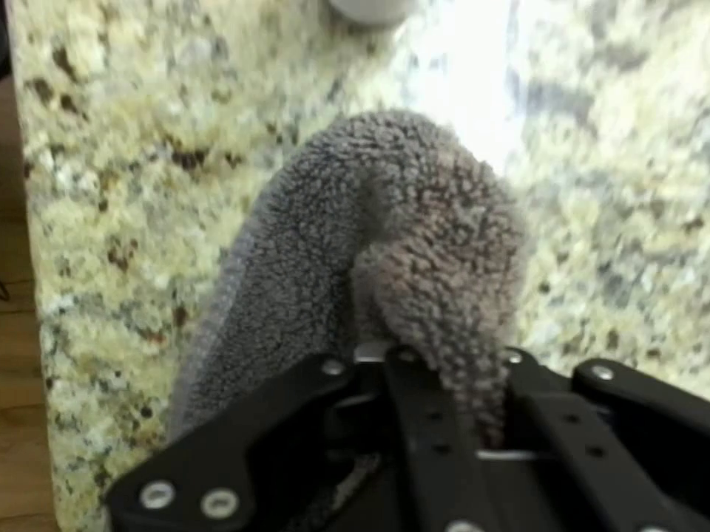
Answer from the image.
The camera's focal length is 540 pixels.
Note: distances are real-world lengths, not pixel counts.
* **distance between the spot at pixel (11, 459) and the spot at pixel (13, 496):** 0.081 m
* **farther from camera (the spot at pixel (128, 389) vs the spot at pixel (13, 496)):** the spot at pixel (13, 496)
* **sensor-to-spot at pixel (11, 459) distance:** 1.087 m
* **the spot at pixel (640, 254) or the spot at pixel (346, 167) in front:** the spot at pixel (346, 167)
